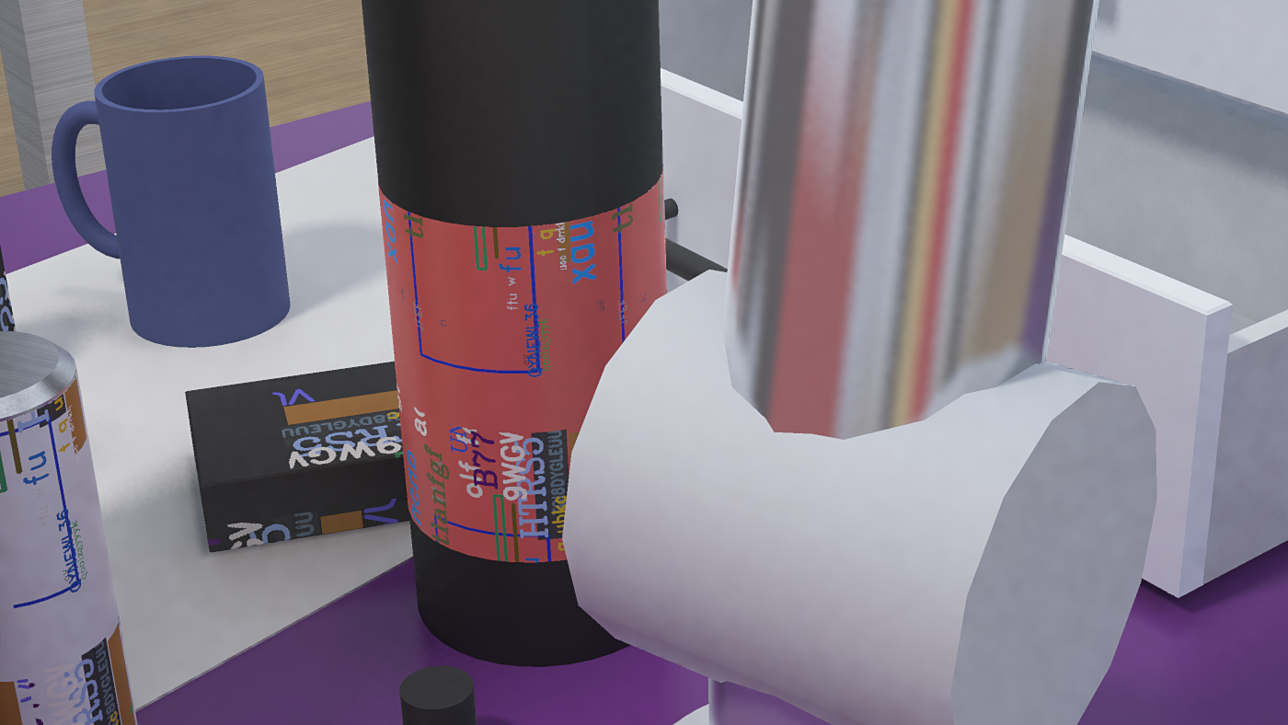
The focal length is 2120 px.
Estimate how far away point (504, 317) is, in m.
0.630
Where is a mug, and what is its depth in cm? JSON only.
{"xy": [185, 198], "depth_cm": 86.9}
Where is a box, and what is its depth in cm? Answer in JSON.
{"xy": [299, 455], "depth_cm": 75.7}
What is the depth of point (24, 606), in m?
0.597
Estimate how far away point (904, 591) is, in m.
0.460
